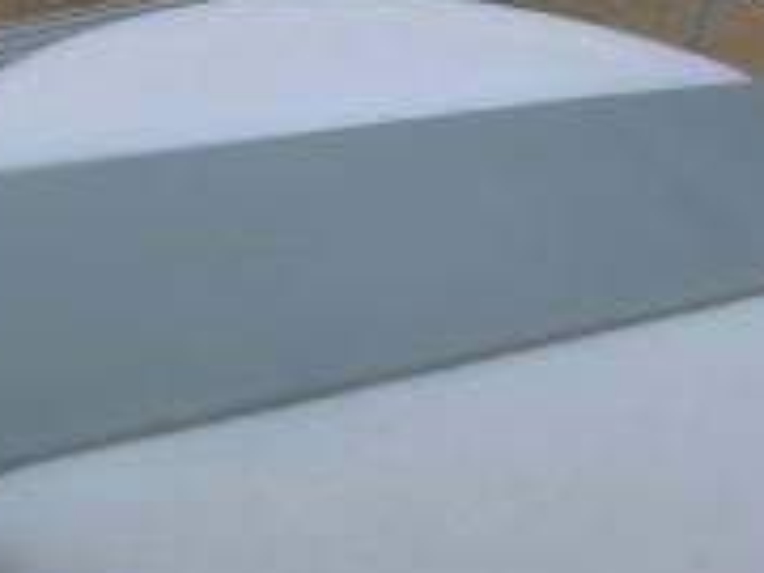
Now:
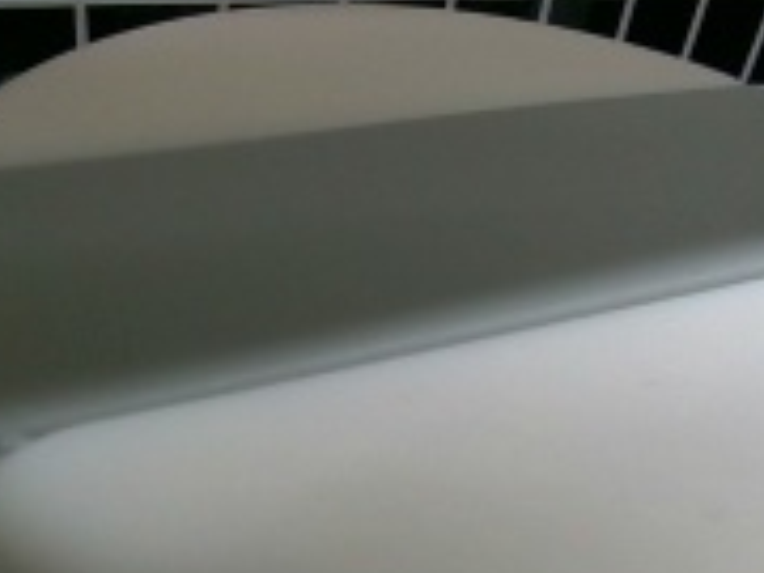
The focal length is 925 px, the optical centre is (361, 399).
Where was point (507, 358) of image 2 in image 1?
moved
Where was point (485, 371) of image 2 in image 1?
moved
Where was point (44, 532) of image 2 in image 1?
moved
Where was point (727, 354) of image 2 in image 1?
moved
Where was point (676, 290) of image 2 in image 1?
moved
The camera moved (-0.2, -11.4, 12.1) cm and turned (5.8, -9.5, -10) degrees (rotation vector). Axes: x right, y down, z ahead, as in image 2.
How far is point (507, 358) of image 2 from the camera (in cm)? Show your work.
Same point in image 1: it moved, so can't triangulate
Estimated depth ≈ 6.4 cm
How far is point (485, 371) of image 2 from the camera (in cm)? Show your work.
Same point in image 1: it moved, so can't triangulate
Estimated depth ≈ 6.3 cm
